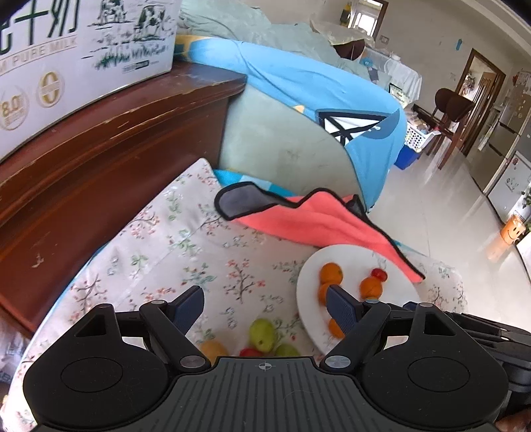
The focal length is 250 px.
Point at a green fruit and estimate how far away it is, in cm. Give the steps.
Pixel: (262, 333)
Endpoints: (249, 335), (276, 335)
Apparent size = 276 - 249 = 27 px
Actual size ≈ 2.7 cm
Depth = focal length * actual size / apparent size = 250 * 2.7 / 27 = 25.0 cm
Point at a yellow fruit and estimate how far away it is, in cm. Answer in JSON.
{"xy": [212, 350], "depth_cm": 21.4}
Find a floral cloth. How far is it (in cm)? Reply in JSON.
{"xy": [178, 245], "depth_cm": 31.8}
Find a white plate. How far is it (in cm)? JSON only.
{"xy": [356, 261], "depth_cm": 36.1}
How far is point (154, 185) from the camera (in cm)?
31.0
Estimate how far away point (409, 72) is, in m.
1.70
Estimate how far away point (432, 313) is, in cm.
7.8
